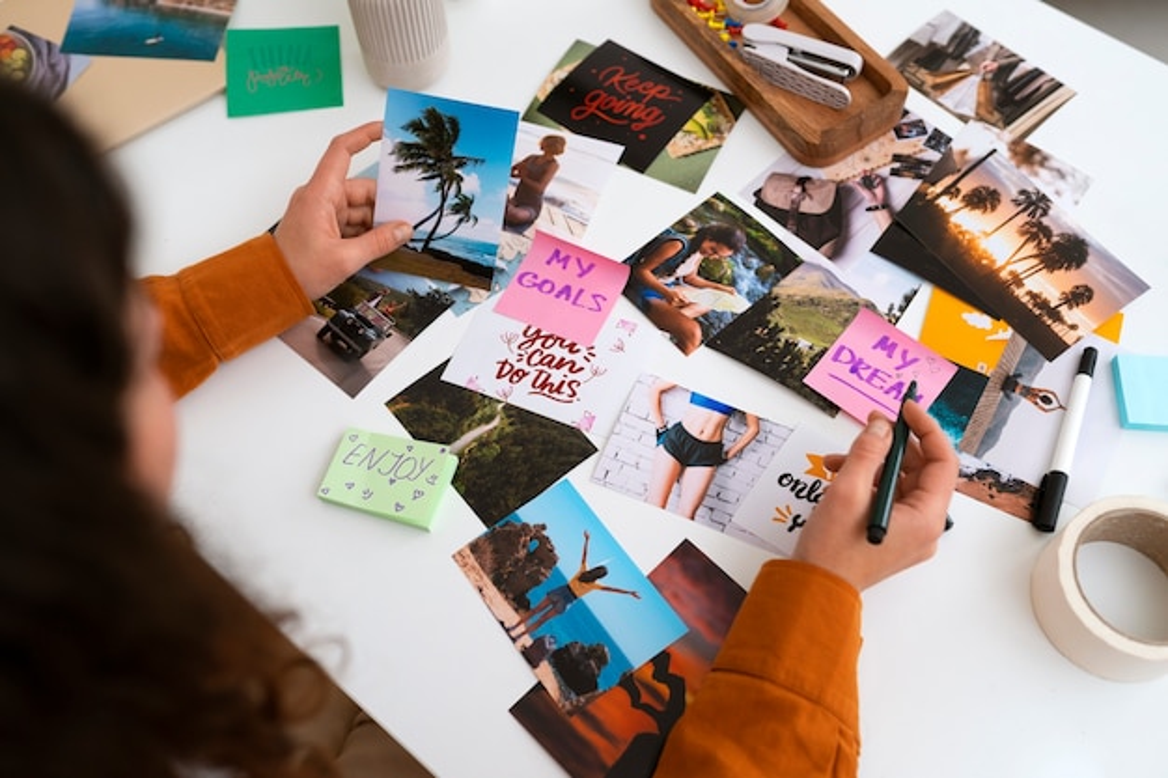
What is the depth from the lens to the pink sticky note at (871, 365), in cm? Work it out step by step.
Edges: (834, 341), (927, 408)
Physical span across the view ≈ 10.2 cm
Span in pixels = √((927 - 834)² + (408 - 341)²) = 115 px
Focal length ≈ 910 px
Depth = focal length · physical span / span in pixels = 910 · 10.2 / 115 = 80.7 cm
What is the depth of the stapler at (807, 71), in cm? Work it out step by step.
Edges: (740, 34), (860, 74)
Physical span across the view ≈ 13.1 cm
Span in pixels = √((860 - 740)² + (74 - 34)²) = 126 px
Depth = focal length · physical span / span in pixels = 910 · 13.1 / 126 = 94.6 cm
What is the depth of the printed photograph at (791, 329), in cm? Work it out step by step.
Edges: (709, 340), (838, 413)
Physical span across the view ≈ 13.6 cm
Span in pixels = √((838 - 709)² + (413 - 340)²) = 148 px
Depth = focal length · physical span / span in pixels = 910 · 13.6 / 148 = 83.6 cm
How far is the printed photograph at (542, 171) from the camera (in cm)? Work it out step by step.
Edges: (545, 127), (518, 233)
Physical span across the view ≈ 11.1 cm
Span in pixels = √((545 - 518)² + (233 - 127)²) = 109 px
Depth = focal length · physical span / span in pixels = 910 · 11.1 / 109 = 92.7 cm
